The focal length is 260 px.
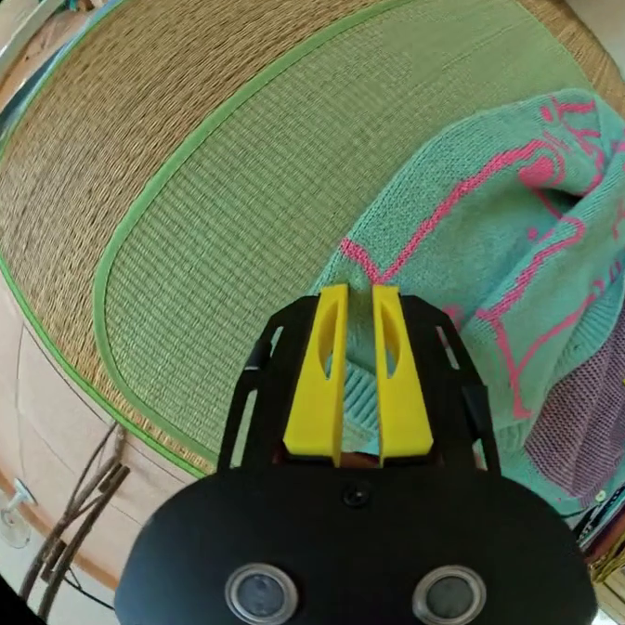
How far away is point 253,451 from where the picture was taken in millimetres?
65

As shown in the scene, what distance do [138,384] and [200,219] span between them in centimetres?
13.1

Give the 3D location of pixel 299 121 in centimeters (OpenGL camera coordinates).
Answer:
(-1.4, 12.9, -15.1)

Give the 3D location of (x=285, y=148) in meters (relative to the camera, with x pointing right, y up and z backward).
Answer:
(-0.021, 0.108, -0.154)

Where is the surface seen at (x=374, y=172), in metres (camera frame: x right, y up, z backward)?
(0.040, 0.096, -0.160)

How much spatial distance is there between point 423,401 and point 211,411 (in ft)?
0.54

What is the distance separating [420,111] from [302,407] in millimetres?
206

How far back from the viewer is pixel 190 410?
182 mm

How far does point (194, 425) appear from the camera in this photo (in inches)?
7.27

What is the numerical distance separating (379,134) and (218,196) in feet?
0.39

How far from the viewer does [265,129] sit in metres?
0.15

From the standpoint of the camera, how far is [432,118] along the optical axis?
148mm

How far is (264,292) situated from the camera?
171 millimetres

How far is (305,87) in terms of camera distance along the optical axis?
14.4 cm

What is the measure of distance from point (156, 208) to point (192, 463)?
199mm

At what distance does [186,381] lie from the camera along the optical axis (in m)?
0.18

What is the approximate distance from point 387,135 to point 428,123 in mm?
36

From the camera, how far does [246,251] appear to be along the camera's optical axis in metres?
0.17
